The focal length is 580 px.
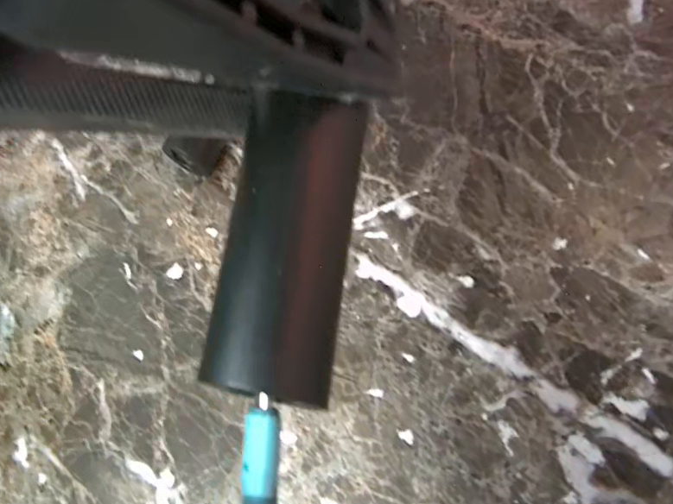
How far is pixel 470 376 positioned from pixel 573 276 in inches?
1.76

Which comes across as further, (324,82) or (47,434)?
(47,434)

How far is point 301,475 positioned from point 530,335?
0.09 m

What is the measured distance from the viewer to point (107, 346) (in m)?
0.24

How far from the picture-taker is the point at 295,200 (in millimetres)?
110

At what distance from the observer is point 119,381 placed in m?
0.23

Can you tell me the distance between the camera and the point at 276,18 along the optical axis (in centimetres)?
8.8

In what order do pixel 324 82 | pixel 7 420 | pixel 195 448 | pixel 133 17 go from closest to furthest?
pixel 133 17 < pixel 324 82 < pixel 195 448 < pixel 7 420

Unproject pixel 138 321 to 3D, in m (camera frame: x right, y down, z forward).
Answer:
(-0.087, 0.029, 0.242)

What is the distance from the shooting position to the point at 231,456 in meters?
0.21

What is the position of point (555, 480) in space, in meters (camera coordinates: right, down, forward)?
(0.061, 0.062, 0.190)

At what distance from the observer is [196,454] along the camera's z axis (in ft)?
0.71

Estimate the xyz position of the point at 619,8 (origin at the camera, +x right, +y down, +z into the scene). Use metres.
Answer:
(0.100, -0.084, 0.238)

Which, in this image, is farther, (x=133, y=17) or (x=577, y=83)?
(x=577, y=83)

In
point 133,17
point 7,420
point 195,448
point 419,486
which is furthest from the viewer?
point 7,420

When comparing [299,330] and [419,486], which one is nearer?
[299,330]

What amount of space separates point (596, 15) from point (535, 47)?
0.02 m

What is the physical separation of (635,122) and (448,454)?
12.2 centimetres

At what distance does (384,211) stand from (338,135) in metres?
0.12

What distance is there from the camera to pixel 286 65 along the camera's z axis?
0.09 m

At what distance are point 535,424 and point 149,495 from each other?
13.6 cm

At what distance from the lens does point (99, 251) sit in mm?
259

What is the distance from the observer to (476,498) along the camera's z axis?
0.19 meters
